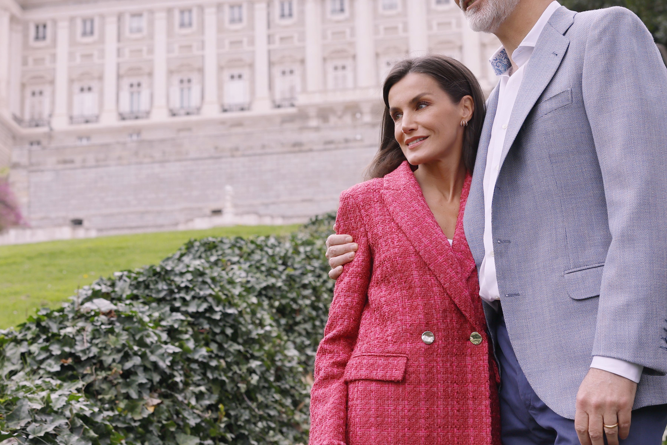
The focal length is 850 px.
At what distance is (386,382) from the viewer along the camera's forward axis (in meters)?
2.00

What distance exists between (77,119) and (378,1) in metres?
19.9

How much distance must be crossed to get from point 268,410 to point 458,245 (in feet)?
10.7

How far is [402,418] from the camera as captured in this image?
199cm

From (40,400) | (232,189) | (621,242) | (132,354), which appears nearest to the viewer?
(621,242)

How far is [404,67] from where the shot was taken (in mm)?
2302

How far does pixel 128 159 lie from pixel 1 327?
2808 cm

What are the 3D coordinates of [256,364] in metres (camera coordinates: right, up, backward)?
(-0.44, -0.81, -4.82)

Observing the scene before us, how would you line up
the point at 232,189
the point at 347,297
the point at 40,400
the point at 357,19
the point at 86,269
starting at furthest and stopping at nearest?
1. the point at 357,19
2. the point at 232,189
3. the point at 86,269
4. the point at 40,400
5. the point at 347,297

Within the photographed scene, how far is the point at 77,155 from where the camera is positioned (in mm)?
36058

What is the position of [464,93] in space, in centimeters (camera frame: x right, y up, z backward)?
(36, 35, -234)

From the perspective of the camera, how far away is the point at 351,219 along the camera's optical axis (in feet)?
7.32

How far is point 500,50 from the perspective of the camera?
2.36 m

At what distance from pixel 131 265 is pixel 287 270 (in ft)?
20.4

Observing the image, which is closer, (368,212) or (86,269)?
(368,212)

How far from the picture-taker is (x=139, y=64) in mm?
52302

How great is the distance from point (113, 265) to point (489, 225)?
1175 centimetres

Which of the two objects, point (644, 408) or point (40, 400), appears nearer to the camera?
point (644, 408)

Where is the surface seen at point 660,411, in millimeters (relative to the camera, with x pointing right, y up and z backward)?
(678, -393, -1807)

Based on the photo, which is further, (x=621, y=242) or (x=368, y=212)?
(x=368, y=212)

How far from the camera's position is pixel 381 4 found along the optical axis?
168 feet

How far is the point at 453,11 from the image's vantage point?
165ft

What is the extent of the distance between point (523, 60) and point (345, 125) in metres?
33.8
